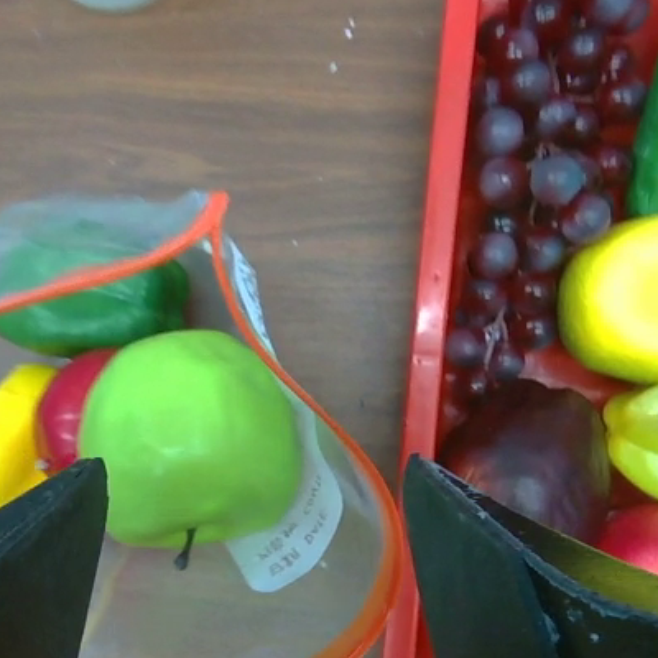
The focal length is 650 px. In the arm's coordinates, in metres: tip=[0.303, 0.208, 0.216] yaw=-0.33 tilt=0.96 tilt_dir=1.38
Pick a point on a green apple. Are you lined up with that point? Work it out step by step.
Green apple: pixel (188, 418)
Spot straight below the gripper: (291, 463)
Offset right in the picture ≈ -0.029 m
Offset up in the picture ≈ 0.013 m
Picture right, in the arm's axes = (cos(yaw), sin(yaw)) = (cos(-0.33), sin(-0.33)) = (0.946, -0.324)
Picture up, in the arm's axes = (-sin(yaw), cos(yaw)) = (0.324, 0.946)
Move = offset right * picture right + offset up * picture up = -0.029 * (0.946, -0.324) + 0.013 * (0.324, 0.946) = (-0.023, 0.022) m
Goal = tip + move = (0.303, 0.208) + (-0.023, 0.022) = (0.280, 0.230) m
Length of the move = sqrt((-0.023)^2 + 0.022^2) = 0.032 m
Lined up (within 0.02 m)? 0.032 >= 0.02, so no
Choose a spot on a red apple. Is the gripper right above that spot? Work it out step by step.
Red apple: pixel (60, 408)
Spot straight below the gripper: (291, 463)
Offset right in the picture ≈ -0.102 m
Offset up in the picture ≈ 0.020 m
Picture right, in the arm's axes = (cos(yaw), sin(yaw)) = (cos(-0.33), sin(-0.33)) = (0.946, -0.324)
Picture up, in the arm's axes = (-sin(yaw), cos(yaw)) = (0.324, 0.946)
Move = offset right * picture right + offset up * picture up = -0.102 * (0.946, -0.324) + 0.020 * (0.324, 0.946) = (-0.090, 0.052) m
Goal = tip + move = (0.303, 0.208) + (-0.090, 0.052) = (0.213, 0.260) m
Length of the move = sqrt((-0.090)^2 + 0.052^2) = 0.104 m
Lined up (within 0.02 m)? 0.104 >= 0.02, so no
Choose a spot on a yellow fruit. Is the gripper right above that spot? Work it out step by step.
Yellow fruit: pixel (652, 298)
Spot straight below the gripper: (291, 463)
Offset right in the picture ≈ 0.140 m
Offset up in the picture ≈ 0.065 m
Picture right, in the arm's axes = (cos(yaw), sin(yaw)) = (cos(-0.33), sin(-0.33)) = (0.946, -0.324)
Picture up, in the arm's axes = (-sin(yaw), cos(yaw)) = (0.324, 0.946)
Move = offset right * picture right + offset up * picture up = 0.140 * (0.946, -0.324) + 0.065 * (0.324, 0.946) = (0.153, 0.016) m
Goal = tip + move = (0.303, 0.208) + (0.153, 0.016) = (0.456, 0.224) m
Length of the move = sqrt(0.153^2 + 0.016^2) = 0.154 m
Lined up (within 0.02 m)? 0.154 >= 0.02, so no
